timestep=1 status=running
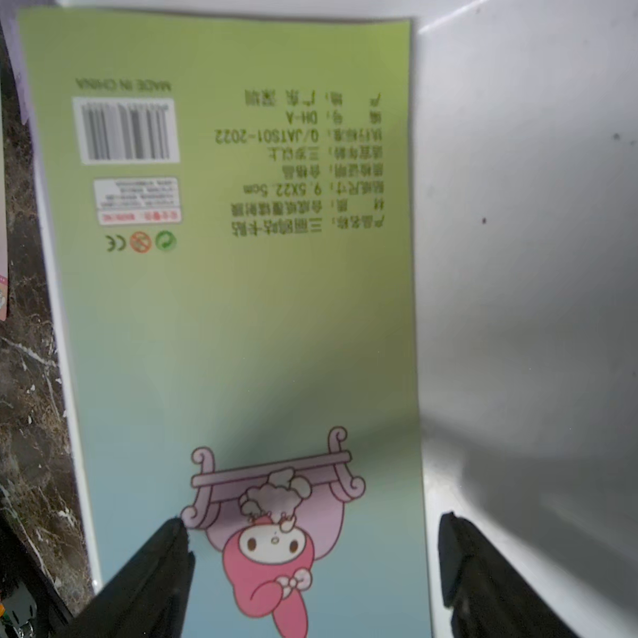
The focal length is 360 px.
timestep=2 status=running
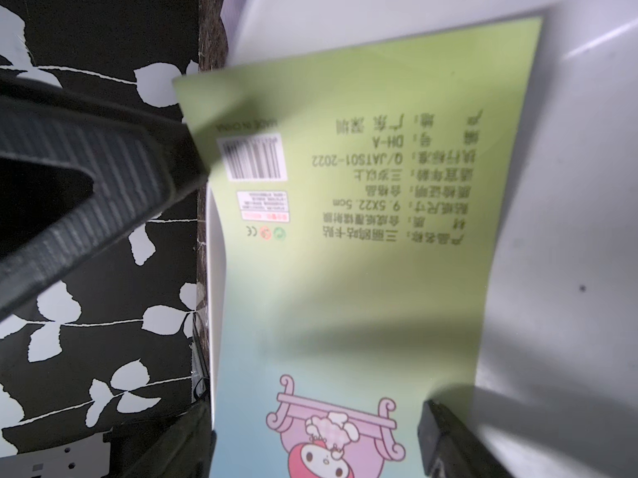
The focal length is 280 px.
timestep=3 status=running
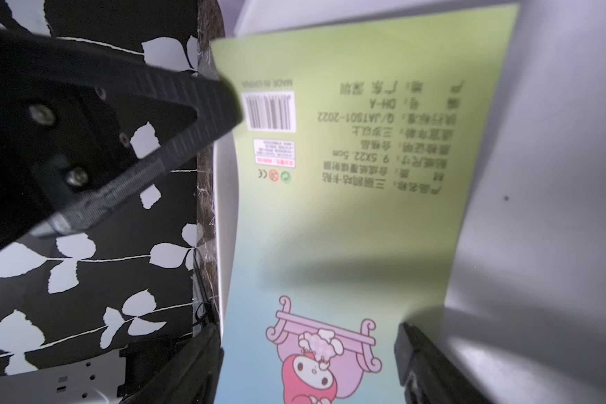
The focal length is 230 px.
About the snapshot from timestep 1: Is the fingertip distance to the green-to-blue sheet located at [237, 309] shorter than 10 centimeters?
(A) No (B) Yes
B
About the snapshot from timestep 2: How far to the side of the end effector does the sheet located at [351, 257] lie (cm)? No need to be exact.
Right by 1 centimeter
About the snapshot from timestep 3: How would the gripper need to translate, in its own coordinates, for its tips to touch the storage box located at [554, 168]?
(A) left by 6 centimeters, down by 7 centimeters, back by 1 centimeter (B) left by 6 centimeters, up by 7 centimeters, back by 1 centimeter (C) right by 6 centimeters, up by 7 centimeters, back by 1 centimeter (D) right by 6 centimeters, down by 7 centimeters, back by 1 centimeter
C
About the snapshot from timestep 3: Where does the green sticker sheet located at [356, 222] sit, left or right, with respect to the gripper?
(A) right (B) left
A
